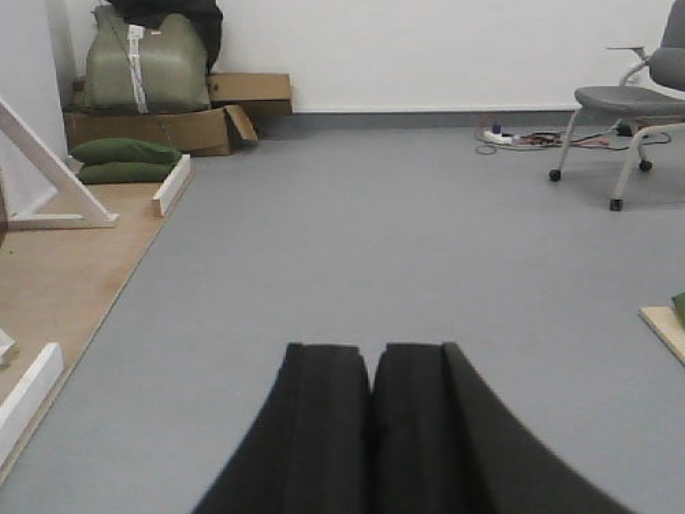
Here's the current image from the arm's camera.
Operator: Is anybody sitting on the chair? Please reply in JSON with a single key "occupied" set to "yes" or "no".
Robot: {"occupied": "no"}
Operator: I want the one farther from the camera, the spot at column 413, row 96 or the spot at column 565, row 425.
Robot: The spot at column 413, row 96
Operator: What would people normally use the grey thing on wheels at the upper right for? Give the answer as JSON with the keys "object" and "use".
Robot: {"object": "chair", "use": "sitting on"}
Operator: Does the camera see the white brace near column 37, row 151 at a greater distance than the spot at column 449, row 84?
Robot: No
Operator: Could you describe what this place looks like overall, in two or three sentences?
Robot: This is an indoor room with a smooth grey floor and plain white walls, seen past two dark gripper fingers at the bottom of the view. On the left, a brown board with white-edged pieces lies on the floor near green bags, cardboard boxes and a large olive-green bundle. A grey wheeled chair stands at the right, with some cables and a power strip on the floor near the back wall.
